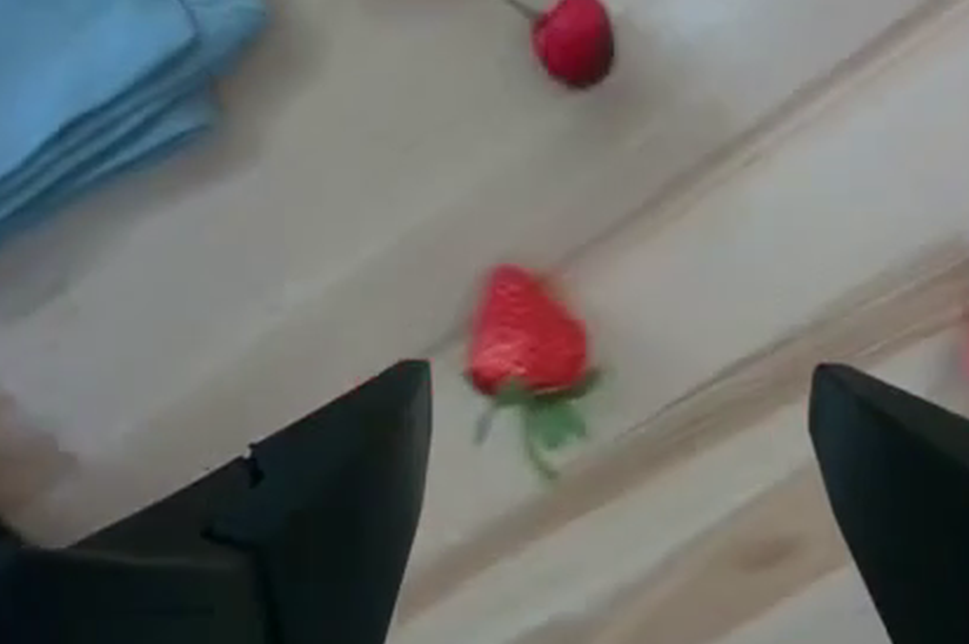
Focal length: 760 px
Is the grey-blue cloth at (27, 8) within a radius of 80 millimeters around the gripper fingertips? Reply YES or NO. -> NO
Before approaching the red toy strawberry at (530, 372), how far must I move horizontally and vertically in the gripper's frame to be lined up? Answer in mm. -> 16 millimeters to the left and 35 millimeters down
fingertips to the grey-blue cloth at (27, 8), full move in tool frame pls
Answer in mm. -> 131 millimeters to the left, 51 millimeters up and 84 millimeters forward
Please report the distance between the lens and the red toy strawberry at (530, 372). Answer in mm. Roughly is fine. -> 188 millimeters
